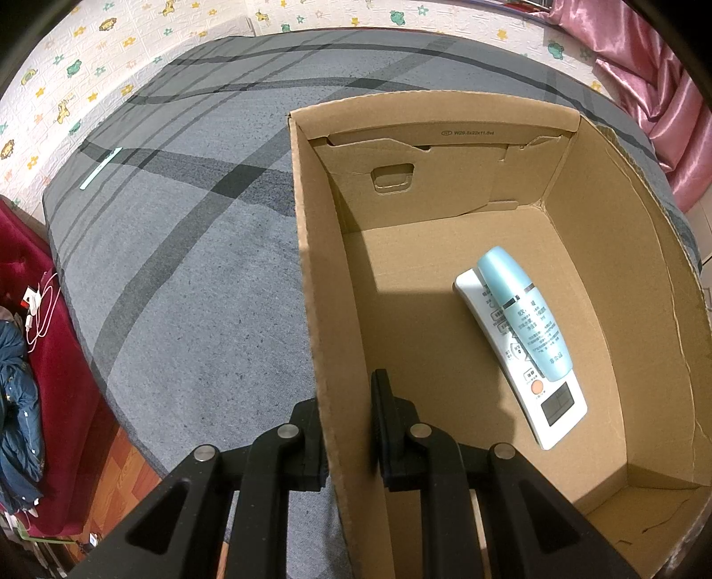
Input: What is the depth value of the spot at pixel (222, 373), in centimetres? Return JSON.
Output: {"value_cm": 18.6}
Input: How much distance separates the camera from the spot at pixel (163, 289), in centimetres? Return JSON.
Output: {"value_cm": 22.5}
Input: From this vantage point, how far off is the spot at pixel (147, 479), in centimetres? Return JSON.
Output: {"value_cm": 15.7}
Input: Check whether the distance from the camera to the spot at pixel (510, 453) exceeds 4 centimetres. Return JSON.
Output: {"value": true}
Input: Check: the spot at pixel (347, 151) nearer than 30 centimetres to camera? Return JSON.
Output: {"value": true}
